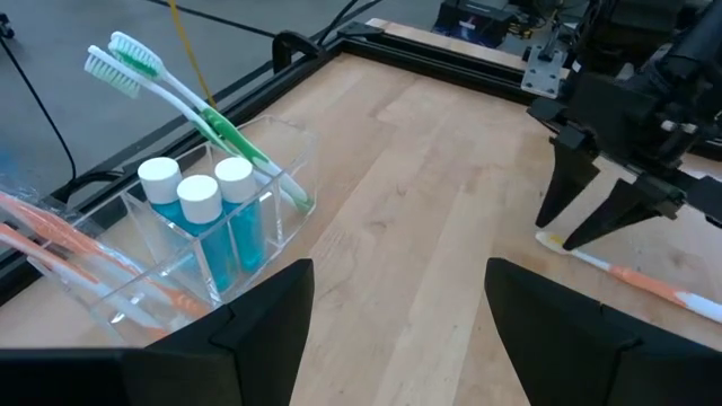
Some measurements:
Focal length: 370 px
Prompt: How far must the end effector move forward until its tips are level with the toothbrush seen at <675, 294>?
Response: 166 mm

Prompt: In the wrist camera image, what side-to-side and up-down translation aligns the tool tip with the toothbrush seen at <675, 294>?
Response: right by 252 mm / down by 118 mm

